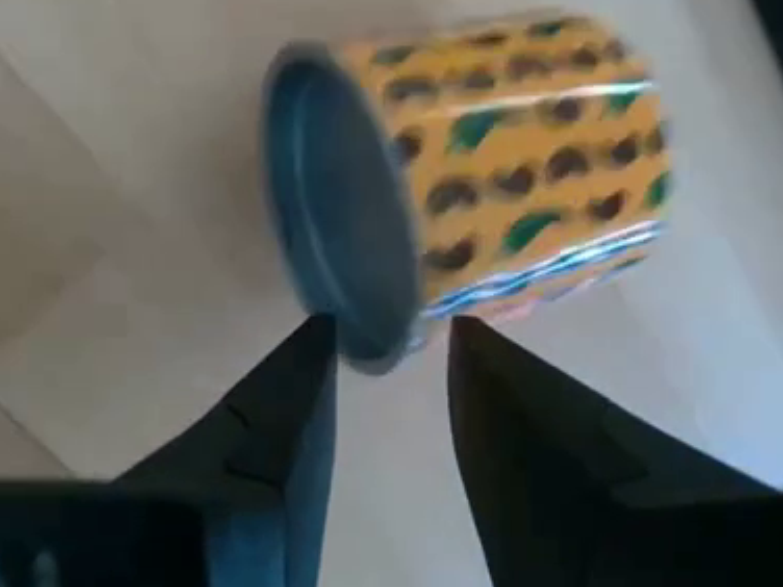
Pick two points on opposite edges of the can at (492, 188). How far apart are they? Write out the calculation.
Physical size ≈ 8.1 cm
Edge pixels: (274, 216), (668, 166)
Size in the image = √((668 - 274)² + (216 - 166)²) = 397 px
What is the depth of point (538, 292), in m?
0.125
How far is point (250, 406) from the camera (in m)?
0.073
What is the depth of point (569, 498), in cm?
6.5
